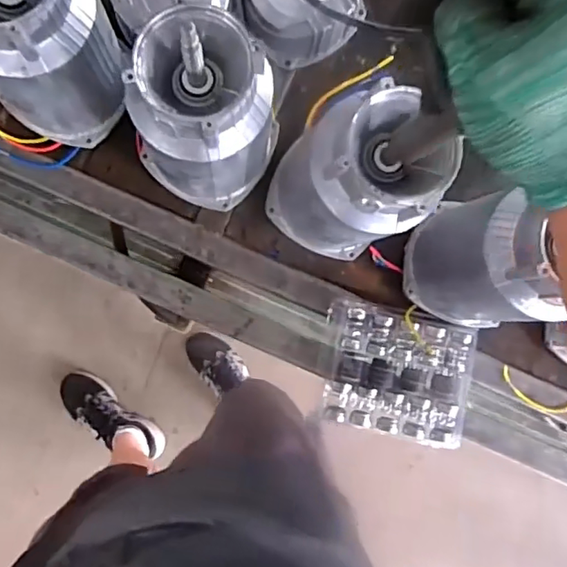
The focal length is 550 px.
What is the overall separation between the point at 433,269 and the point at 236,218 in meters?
0.223

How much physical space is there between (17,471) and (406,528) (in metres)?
1.061

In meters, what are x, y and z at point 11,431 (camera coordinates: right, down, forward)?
(-0.702, 0.382, 1.397)

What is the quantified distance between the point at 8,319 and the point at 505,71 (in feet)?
4.673

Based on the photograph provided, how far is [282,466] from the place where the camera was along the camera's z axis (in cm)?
55.2

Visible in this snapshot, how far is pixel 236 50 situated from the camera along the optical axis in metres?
0.414

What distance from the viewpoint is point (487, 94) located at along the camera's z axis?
0.242m

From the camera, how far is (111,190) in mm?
592

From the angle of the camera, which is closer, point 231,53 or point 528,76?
point 528,76

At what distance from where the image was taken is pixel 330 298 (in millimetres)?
630

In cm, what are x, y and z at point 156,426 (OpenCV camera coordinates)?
(-32.0, 35.8, 138.4)

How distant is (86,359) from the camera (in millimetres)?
1373

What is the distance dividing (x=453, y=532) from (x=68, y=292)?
1034 millimetres

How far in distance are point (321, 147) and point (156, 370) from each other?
1.048 meters

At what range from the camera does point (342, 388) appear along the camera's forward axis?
605 millimetres

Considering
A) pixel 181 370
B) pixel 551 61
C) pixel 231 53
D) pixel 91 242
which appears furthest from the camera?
pixel 181 370

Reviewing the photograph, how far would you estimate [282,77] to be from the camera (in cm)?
61.8

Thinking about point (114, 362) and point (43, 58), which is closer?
point (43, 58)

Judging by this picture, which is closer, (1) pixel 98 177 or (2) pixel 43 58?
(2) pixel 43 58

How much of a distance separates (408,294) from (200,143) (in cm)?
30.8

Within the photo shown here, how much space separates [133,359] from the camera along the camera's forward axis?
1.381 meters

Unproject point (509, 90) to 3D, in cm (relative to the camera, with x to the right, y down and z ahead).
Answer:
(9.6, -8.2, 24.0)

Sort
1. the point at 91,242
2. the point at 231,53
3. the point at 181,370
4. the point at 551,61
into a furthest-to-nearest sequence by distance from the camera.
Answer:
the point at 181,370, the point at 91,242, the point at 231,53, the point at 551,61
